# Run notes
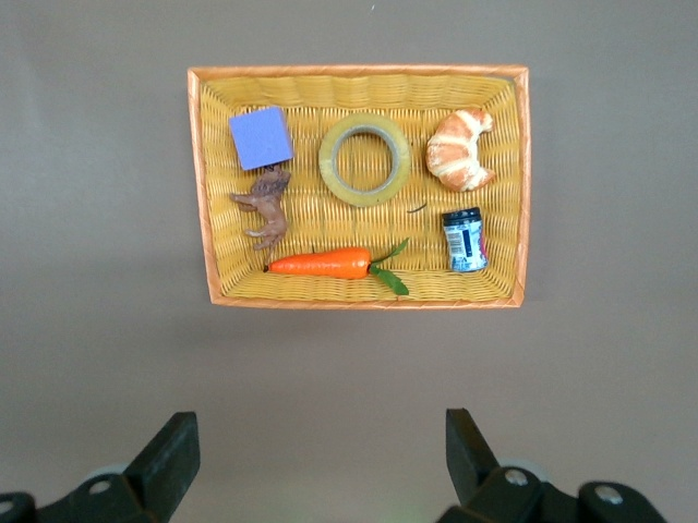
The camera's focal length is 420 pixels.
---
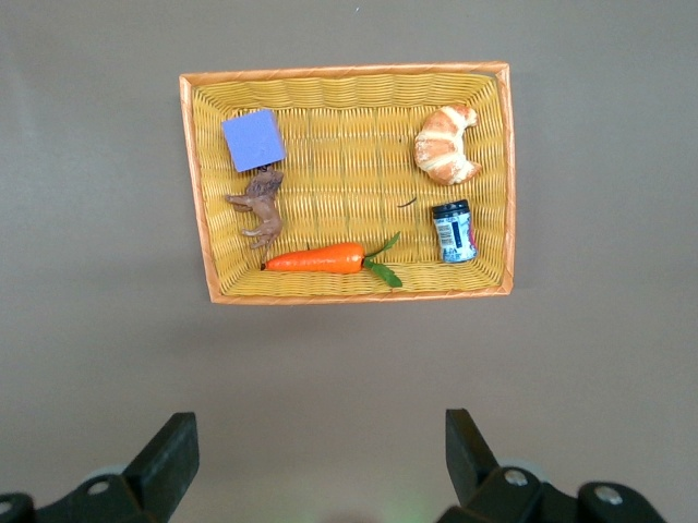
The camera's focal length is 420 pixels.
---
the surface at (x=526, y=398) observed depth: 0.62 metres
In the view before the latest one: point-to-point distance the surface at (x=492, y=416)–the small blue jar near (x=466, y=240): 0.27 metres
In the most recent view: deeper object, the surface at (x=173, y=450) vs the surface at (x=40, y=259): the surface at (x=40, y=259)
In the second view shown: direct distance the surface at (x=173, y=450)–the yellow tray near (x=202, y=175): 0.44 metres
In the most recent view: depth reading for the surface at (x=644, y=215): 0.58 metres
